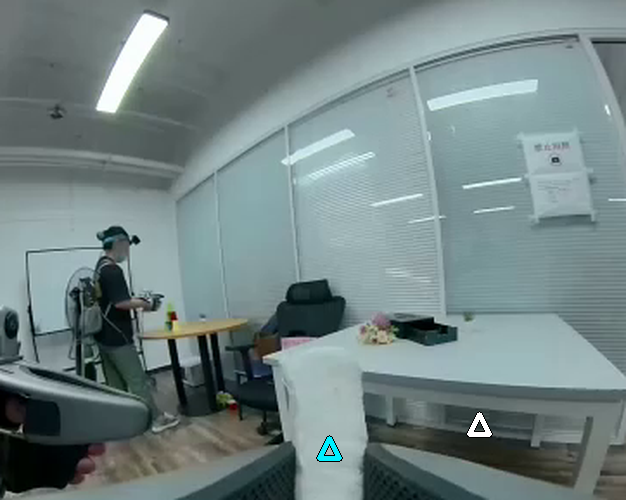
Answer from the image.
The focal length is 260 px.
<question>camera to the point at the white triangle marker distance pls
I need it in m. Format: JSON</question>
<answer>{"answer_m": 1.19}</answer>
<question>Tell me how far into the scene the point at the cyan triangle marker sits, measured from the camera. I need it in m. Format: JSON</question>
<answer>{"answer_m": 0.08}</answer>
